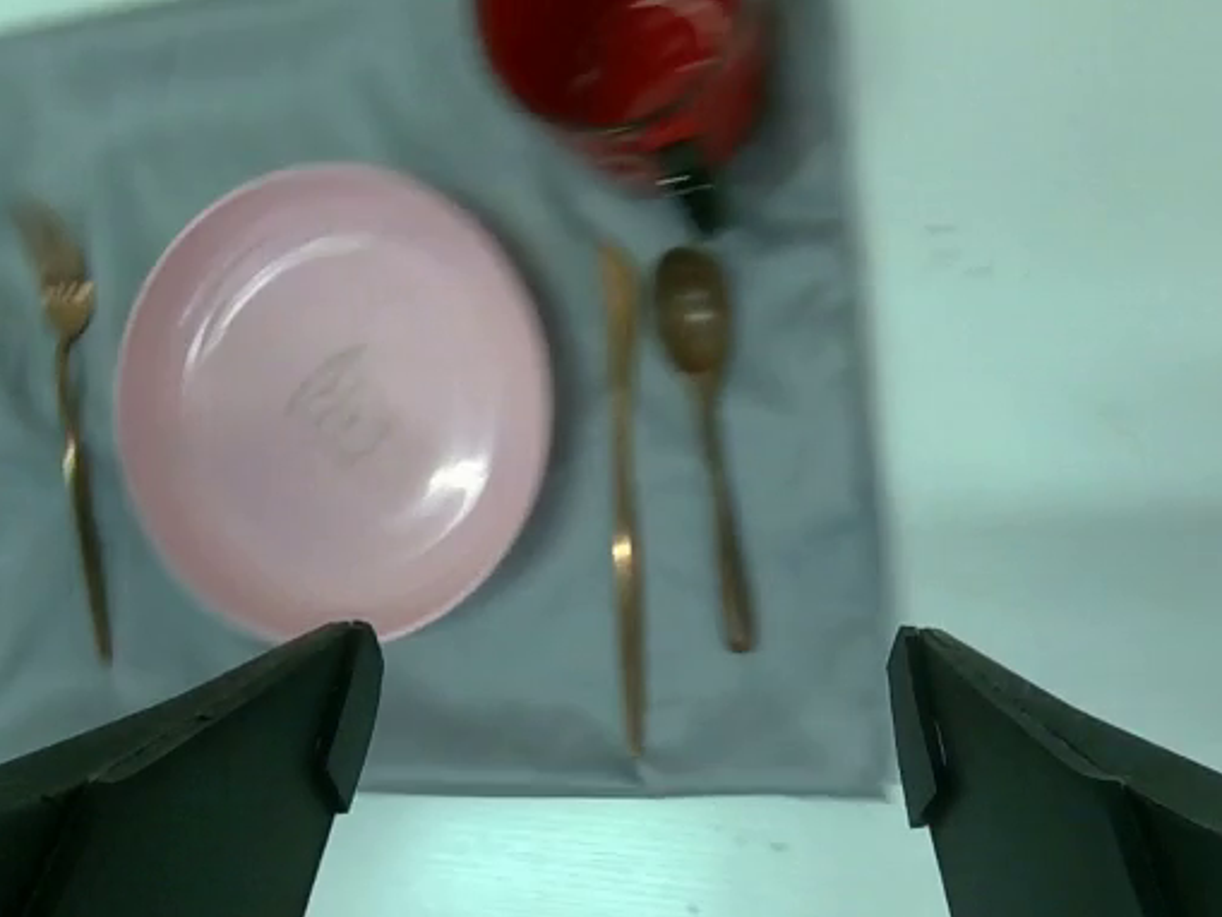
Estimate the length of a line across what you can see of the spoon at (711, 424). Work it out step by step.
Actual span ≈ 16.0 cm
Endpoints: (682, 247), (749, 649)
Span in the image = √((749 − 682)² + (649 − 247)²) = 408 px
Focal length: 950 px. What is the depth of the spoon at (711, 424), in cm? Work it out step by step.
Depth = focal length × actual span / span in the image = 950 × 16.0 / 408 = 37.3 cm
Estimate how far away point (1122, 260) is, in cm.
34.1
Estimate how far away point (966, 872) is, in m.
0.120
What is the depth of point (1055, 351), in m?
0.348
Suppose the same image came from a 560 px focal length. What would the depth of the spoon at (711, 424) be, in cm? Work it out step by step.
Depth = focal length × actual span / span in the image = 560 × 16.0 / 408 = 22.0 cm
